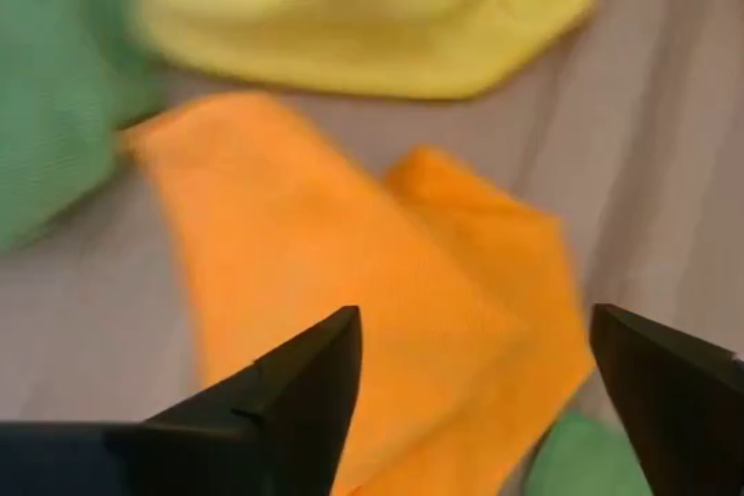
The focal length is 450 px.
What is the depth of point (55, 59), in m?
0.18
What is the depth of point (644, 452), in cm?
8.4
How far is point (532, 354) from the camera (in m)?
0.22
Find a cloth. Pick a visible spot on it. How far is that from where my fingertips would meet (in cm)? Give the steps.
Where the fingertips would meet: pixel (475, 330), depth ≈ 11.0 cm
Cloth: pixel (306, 240), depth ≈ 19.0 cm
Forward = object depth − fingertip depth = 19.0 − 11.0 = 8.0 cm
Right of the fingertips ≈ -6.4 cm
Down from the fingertips ≈ -2.4 cm
Distance = √(forward² + right² + down²) = √(8.0² + (-6.4)² + (-2.4)²) = 10.5 cm
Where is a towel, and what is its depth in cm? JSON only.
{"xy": [73, 84], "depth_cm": 18.5}
